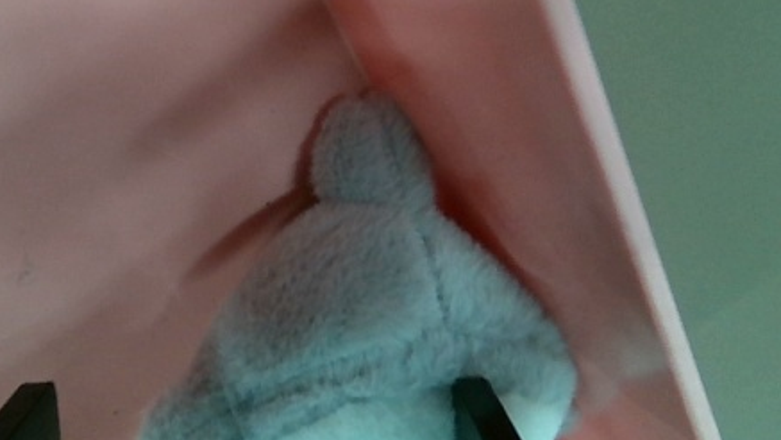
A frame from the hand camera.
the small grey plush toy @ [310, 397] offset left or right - 0.5 inches to the right
